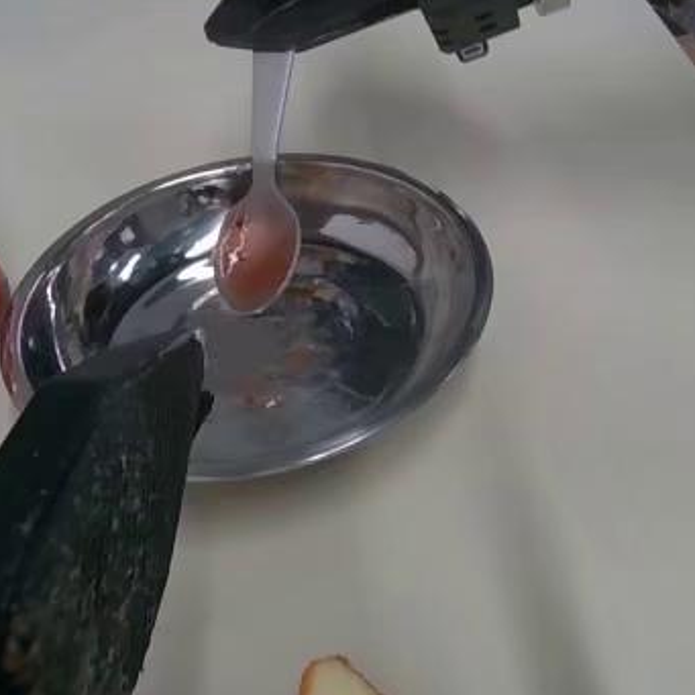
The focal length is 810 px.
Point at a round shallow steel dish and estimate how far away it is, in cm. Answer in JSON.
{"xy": [382, 312], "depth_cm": 24.7}
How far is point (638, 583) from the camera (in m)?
0.180
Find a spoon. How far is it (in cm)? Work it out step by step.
Location: (259, 241)
Opposite edges: (249, 313), (286, 53)
Apparent span = √((286 − 249)² + (313 − 53)²) = 263 px
Actual span ≈ 8.4 cm
Depth = focal length × actual span / apparent span = 810 × 8.4 / 263 = 25.9 cm
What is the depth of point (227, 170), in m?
0.272
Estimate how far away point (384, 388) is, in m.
0.224
